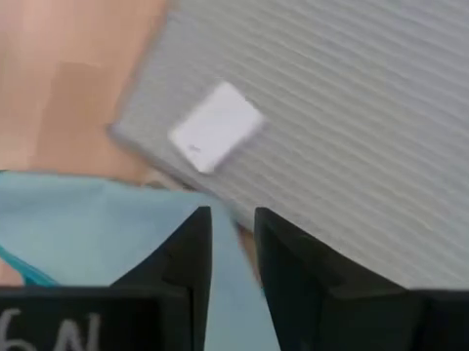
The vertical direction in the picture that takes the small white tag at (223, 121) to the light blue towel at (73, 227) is down.
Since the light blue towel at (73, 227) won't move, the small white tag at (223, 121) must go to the left in the image to meet it.
